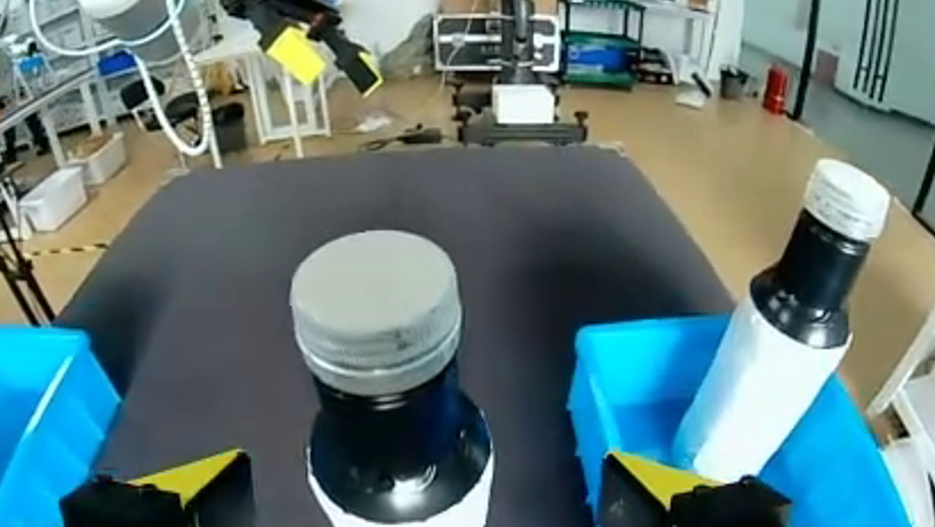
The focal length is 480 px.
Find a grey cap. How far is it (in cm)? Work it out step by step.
Pixel: (375, 295)
Opposite edges: (294, 326), (458, 300)
Apparent size = √((458 − 294)² + (326 − 300)²) = 166 px
True size ≈ 3.8 cm
Depth = focal length × true size ÷ apparent size = 480 × 3.8 ÷ 166 = 11.0 cm
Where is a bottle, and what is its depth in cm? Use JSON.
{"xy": [785, 341], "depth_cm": 17.7}
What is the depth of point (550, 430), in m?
0.302
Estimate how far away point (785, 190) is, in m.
2.150
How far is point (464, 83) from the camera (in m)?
3.109
